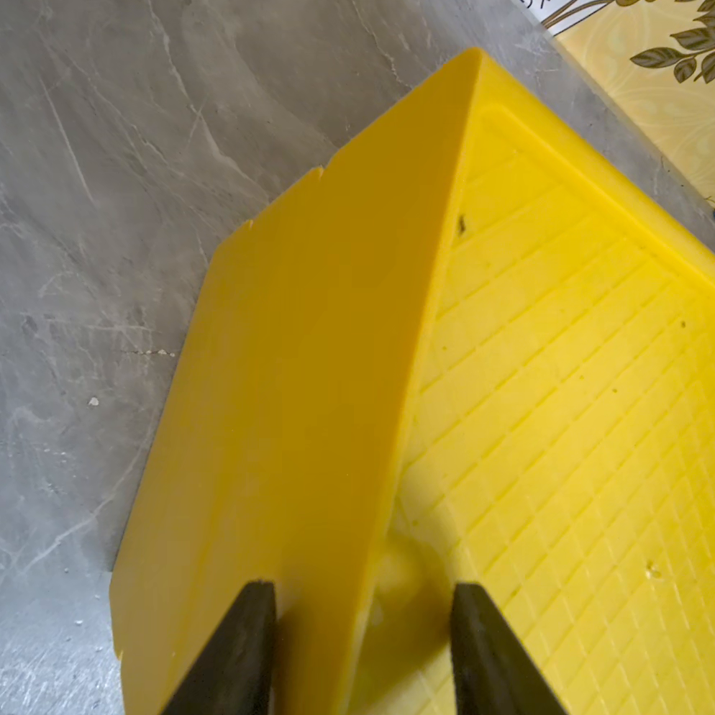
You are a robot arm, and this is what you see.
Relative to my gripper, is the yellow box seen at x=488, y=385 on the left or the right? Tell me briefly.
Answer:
Right, I think.
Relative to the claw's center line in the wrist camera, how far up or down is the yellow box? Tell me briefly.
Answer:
Approximately 3.4 cm up.
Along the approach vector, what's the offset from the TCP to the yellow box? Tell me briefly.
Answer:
2.4 cm or so.
